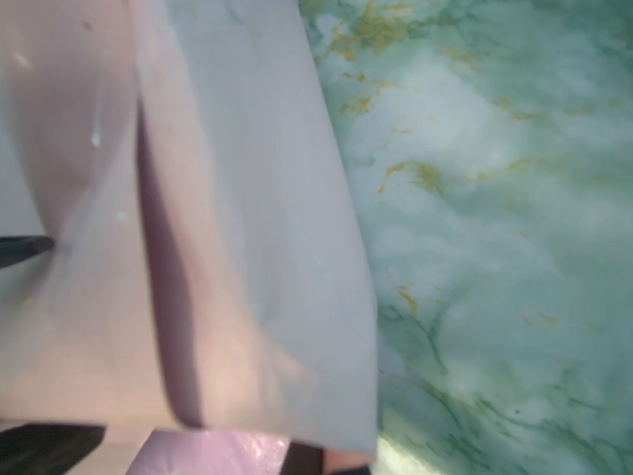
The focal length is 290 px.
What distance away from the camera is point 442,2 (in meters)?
0.103

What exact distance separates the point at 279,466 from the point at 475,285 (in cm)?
7.5

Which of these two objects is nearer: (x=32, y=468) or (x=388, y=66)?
(x=32, y=468)

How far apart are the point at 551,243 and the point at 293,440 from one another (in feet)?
0.296

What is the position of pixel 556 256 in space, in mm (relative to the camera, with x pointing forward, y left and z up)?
(85, -72, -5)

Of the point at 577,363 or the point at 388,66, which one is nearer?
the point at 577,363

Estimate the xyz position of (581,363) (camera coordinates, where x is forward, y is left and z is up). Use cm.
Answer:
(8.2, -7.6, -3.4)

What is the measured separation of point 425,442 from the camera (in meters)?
0.101

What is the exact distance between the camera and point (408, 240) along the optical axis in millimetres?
106

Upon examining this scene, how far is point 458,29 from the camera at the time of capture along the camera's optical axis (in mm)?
101

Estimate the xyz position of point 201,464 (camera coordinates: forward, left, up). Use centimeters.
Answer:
(15.0, 5.8, -10.9)

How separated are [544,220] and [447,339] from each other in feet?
0.152

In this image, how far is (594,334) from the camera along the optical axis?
81 millimetres

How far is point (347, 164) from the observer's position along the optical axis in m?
0.118

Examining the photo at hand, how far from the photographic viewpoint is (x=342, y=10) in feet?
0.400

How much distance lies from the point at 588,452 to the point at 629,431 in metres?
0.012

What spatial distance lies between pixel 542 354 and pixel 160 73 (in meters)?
0.127

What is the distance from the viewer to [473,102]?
97mm

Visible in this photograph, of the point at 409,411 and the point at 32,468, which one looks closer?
the point at 32,468

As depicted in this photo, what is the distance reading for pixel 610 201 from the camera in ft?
0.263

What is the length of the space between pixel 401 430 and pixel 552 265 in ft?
0.238
